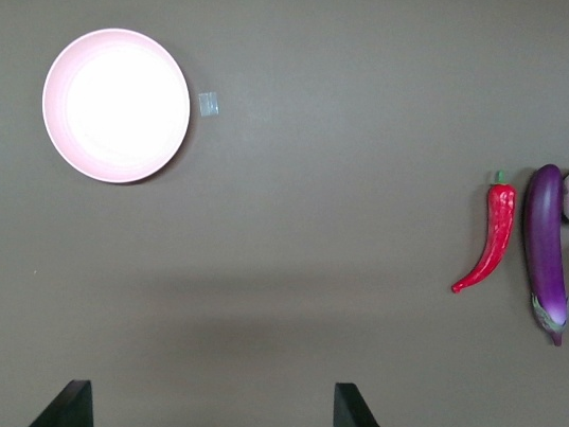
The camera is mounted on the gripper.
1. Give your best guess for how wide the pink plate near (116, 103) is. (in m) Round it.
About 0.20 meters.
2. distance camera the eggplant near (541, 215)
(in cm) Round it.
About 53 centimeters.
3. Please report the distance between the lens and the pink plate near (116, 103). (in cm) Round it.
About 56 centimeters.
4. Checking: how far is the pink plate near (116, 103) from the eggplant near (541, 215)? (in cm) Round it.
About 58 centimeters.
